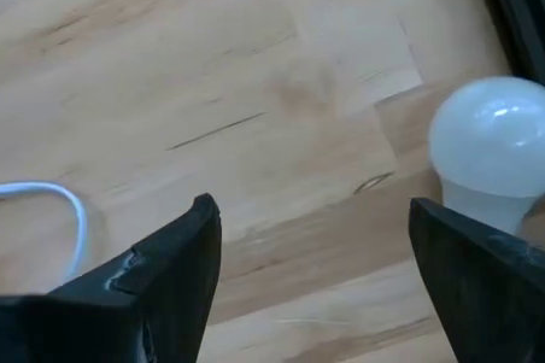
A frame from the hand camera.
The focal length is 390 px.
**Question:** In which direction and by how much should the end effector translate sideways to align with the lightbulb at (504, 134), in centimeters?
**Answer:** Should be 9 centimeters to the right.

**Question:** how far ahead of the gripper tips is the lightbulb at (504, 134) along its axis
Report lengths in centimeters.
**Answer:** 6 centimeters from the fingertips.

